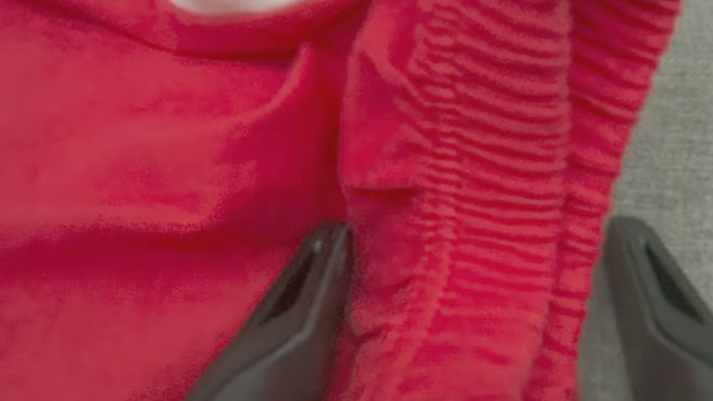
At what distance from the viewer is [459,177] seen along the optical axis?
83 millimetres

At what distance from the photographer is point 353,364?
0.303 feet

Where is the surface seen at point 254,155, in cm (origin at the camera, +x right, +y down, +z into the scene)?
(-1.5, -0.7, 10.2)

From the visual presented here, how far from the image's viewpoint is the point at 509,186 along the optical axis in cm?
8.1

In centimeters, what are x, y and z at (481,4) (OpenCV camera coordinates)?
(1.4, -2.2, 7.2)

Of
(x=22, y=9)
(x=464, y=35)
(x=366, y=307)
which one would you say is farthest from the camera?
(x=22, y=9)

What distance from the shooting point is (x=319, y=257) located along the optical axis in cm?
10.0

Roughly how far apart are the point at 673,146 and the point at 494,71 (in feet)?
0.147

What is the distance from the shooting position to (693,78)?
0.107m

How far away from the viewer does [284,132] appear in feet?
0.334

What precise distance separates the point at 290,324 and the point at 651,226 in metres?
0.056

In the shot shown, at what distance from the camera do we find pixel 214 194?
102mm

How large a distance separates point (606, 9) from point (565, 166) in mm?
22

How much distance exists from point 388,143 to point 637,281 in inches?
1.59

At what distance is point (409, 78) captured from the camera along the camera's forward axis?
0.272ft

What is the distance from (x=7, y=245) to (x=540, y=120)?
0.263 ft

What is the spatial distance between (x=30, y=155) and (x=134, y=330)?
0.119 ft

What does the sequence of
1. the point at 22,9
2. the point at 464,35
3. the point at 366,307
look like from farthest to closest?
1. the point at 22,9
2. the point at 366,307
3. the point at 464,35

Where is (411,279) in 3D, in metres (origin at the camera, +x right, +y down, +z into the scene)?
(0.008, 0.011, 0.090)

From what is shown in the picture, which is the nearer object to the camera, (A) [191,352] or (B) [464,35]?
(B) [464,35]

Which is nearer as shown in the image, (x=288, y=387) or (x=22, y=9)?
(x=288, y=387)

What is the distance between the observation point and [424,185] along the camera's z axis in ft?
0.282

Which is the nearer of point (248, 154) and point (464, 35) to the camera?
point (464, 35)
